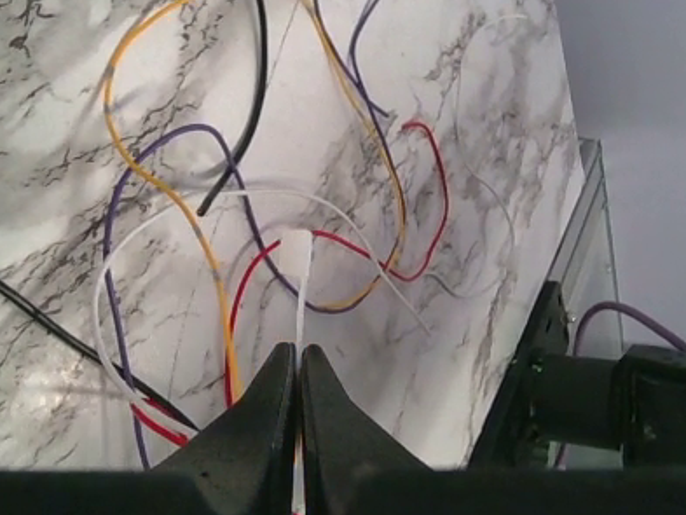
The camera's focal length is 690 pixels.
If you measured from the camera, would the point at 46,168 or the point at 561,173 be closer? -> The point at 46,168
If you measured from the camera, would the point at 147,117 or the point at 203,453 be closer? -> The point at 203,453
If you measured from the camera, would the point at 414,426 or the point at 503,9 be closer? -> The point at 414,426
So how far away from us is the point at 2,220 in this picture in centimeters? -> 16.7 centimetres
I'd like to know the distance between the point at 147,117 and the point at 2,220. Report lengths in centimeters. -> 5.8 centimetres
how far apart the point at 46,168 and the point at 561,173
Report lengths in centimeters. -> 48.8 centimetres
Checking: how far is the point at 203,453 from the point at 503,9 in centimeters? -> 44.3 centimetres
